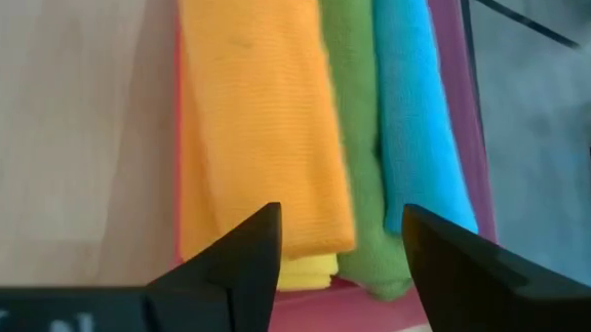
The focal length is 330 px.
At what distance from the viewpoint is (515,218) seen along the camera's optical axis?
5.569 ft

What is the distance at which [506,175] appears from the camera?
1.733 meters

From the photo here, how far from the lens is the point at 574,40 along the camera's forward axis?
235.7cm

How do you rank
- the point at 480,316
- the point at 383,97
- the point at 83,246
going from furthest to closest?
the point at 383,97, the point at 83,246, the point at 480,316

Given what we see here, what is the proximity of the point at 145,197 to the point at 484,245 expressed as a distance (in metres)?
0.166

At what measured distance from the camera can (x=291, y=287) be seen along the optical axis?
151mm

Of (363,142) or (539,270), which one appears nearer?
(539,270)

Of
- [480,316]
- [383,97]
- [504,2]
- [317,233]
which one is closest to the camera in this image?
[480,316]

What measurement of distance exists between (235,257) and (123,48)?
0.174m

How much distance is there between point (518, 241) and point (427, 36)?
6.189 feet

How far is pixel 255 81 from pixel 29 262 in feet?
0.444

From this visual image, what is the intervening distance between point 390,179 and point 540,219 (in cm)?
208.6

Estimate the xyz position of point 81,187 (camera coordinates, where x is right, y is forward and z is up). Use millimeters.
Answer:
(-109, 172, -11)

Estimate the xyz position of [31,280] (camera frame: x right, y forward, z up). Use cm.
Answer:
(-12.2, 15.6, -5.3)

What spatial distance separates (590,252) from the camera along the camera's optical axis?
1.945m

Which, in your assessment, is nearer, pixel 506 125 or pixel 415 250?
pixel 415 250

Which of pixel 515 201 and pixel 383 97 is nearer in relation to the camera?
pixel 383 97

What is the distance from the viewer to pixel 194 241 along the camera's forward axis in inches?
6.02

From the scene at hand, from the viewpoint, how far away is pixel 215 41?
14.4 cm

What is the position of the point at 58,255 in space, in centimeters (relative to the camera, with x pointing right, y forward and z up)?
(-11.4, 16.2, -4.3)

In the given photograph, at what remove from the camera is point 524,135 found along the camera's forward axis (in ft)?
6.156

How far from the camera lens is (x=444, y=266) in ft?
0.243

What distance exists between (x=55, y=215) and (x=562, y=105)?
2.750 metres
